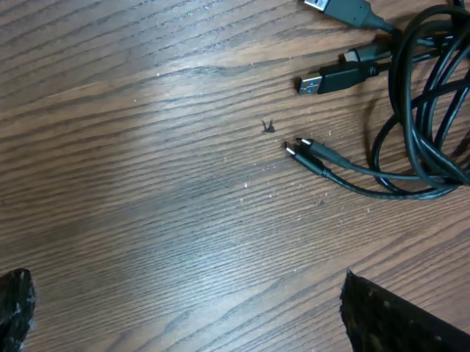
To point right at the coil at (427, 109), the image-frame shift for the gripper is up.
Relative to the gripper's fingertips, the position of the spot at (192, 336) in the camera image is lower.
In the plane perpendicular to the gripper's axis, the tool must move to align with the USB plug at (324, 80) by 7.7 cm right and 4.1 cm up.
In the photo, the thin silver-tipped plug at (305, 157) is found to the right of the gripper.
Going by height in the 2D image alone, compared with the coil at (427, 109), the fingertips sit lower.
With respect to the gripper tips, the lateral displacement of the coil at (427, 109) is 14.1 cm right.
